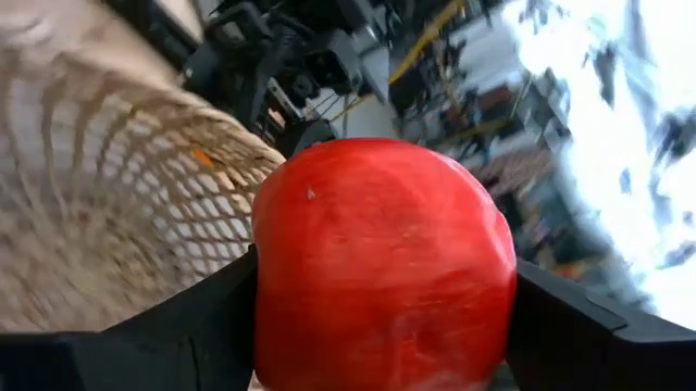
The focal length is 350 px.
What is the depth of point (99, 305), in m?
0.305
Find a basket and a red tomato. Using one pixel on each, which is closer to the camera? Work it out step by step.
Basket: at (134, 169), depth ≈ 35.1 cm
Red tomato: at (383, 238), depth ≈ 7.3 cm
Comparison: 7.3 < 35.1
Answer: red tomato
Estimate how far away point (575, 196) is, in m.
4.080
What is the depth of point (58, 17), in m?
0.395
